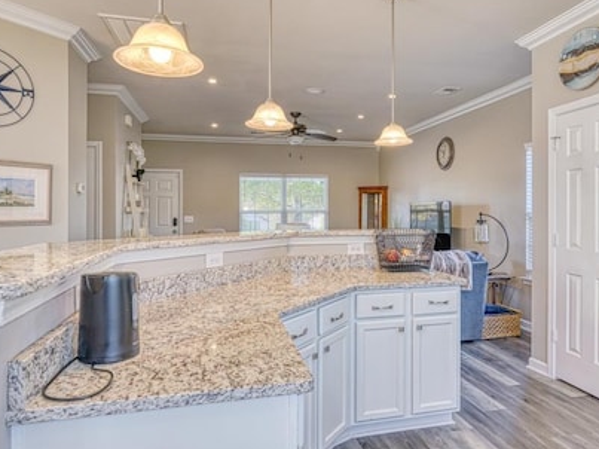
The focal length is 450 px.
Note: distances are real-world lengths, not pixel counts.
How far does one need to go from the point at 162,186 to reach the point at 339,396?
262 inches

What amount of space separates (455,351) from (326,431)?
929 millimetres

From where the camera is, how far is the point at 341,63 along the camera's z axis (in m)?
4.30

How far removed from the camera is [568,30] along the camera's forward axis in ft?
10.4

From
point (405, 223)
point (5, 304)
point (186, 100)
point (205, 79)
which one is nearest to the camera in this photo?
point (5, 304)

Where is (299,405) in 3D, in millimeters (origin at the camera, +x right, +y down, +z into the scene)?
(4, 473, 1176)

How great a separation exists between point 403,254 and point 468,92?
324 centimetres

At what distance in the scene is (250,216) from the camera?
8.68 m

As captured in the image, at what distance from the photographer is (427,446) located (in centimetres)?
246

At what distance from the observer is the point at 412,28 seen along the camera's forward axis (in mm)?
3453

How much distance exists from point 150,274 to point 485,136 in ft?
15.6

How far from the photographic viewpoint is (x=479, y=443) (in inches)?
96.9

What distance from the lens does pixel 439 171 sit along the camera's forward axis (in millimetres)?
6674

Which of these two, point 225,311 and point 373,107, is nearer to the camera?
point 225,311

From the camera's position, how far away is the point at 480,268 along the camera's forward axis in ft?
14.3

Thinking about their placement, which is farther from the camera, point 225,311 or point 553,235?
point 553,235

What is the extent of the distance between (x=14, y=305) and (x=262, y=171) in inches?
302

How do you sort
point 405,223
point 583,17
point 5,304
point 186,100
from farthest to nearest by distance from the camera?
point 405,223, point 186,100, point 583,17, point 5,304

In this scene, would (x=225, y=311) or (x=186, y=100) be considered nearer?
(x=225, y=311)

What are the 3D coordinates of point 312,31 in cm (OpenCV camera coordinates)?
(12, -154, 359)

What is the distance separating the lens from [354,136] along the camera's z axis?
8242 mm

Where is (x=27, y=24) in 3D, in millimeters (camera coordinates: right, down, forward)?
(-1954, -1448, 3415)

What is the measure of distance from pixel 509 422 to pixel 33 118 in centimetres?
389
